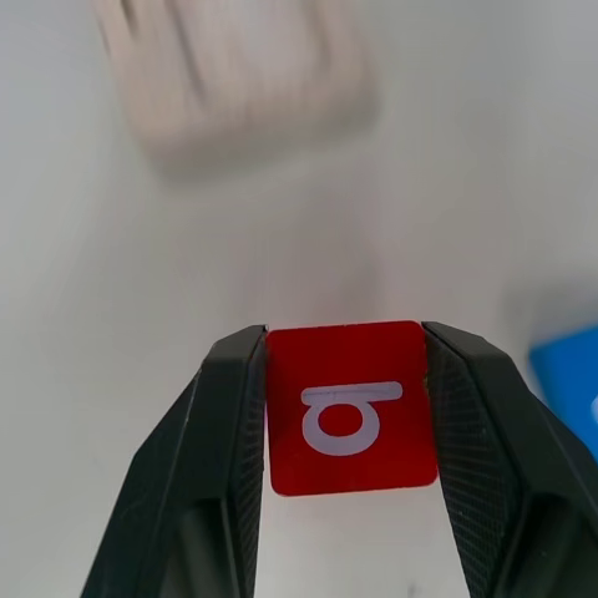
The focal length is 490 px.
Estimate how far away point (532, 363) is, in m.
0.122
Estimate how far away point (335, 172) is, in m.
0.133
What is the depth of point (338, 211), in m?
0.133
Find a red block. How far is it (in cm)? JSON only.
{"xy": [348, 404], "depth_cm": 9.6}
